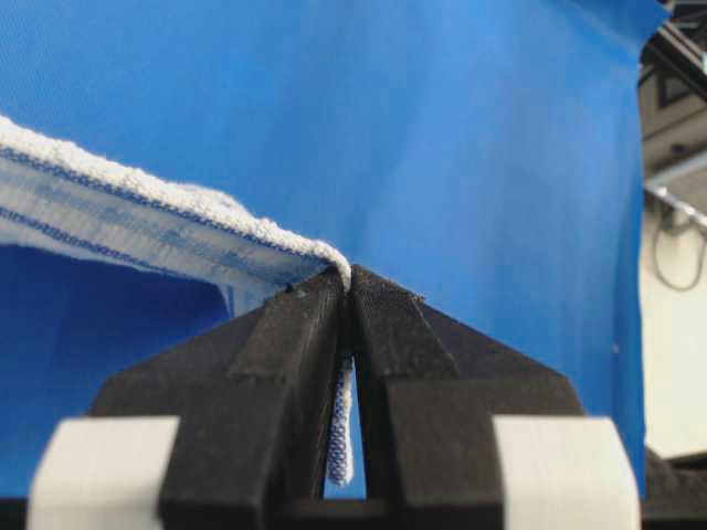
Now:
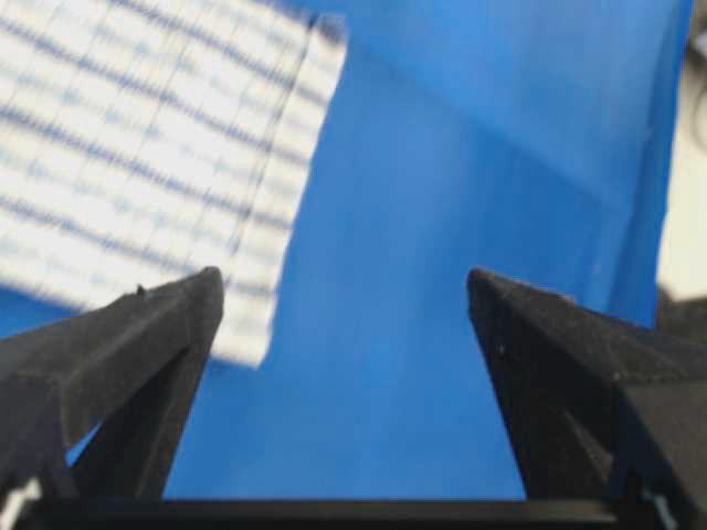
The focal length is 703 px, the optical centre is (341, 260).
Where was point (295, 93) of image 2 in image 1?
hidden
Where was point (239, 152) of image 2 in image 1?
hidden
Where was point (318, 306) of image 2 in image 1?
out of view
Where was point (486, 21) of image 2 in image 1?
[433, 256]
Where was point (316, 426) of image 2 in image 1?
out of view
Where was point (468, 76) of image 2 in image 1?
hidden
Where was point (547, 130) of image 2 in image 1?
hidden
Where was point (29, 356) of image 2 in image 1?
on the gripper
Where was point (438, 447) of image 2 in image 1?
out of view
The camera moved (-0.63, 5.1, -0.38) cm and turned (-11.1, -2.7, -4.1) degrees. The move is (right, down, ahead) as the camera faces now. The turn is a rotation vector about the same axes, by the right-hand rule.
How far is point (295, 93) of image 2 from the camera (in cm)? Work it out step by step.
In image 1: hidden, so can't triangulate
Estimated depth ≈ 26.9 cm
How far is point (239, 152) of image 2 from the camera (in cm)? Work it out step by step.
In image 1: hidden, so can't triangulate
Estimated depth ≈ 25.3 cm
